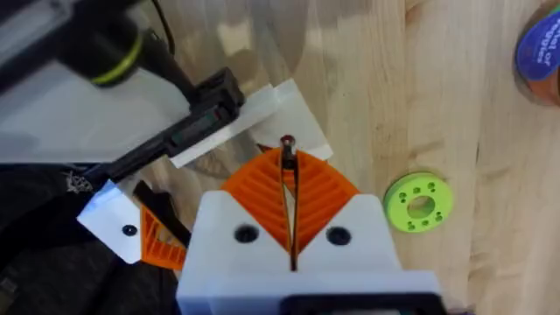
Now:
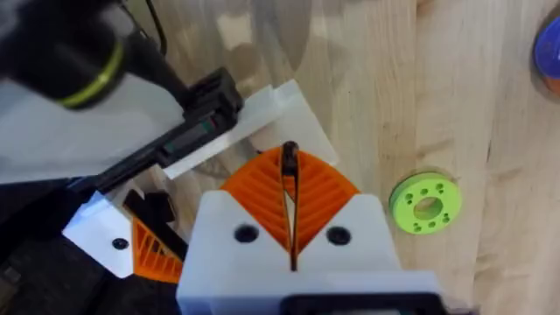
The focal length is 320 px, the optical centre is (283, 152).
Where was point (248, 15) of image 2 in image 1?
[248, 23]
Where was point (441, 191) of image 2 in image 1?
[433, 190]
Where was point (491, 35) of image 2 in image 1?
[475, 41]
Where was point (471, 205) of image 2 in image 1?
[462, 204]
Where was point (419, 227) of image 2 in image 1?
[413, 226]
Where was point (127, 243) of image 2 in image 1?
[136, 230]
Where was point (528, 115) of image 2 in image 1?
[514, 116]
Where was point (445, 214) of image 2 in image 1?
[438, 213]
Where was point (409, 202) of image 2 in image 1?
[402, 201]
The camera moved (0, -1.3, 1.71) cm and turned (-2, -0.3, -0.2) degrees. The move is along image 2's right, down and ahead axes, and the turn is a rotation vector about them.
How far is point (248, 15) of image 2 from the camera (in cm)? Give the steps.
Same point in image 1: (248, 23)
Lens distortion: small
Without the rotation = (248, 23) rotated by (2, 0.3, 0.2) degrees = (250, 10)
Parallax in y = 10 - 15 = -5 px, too small to triangulate
Depth ≈ 31.6 cm
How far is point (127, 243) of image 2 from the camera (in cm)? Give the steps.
Same point in image 1: (136, 230)
Lens distortion: small
Without the rotation = (136, 230) rotated by (2, 0.3, 0.2) degrees = (139, 218)
Parallax in y = 218 - 243 = -25 px
Pixels from centre = 218 - 152 = 66 px
Depth = (focal length * move down - pixels from centre * move ahead) / parallax = (320 * (-1.3) - 66 * 1.71) / (-25) = (-416 - 112.86) / (-25) = -528.86 / (-25) = 21.2 cm
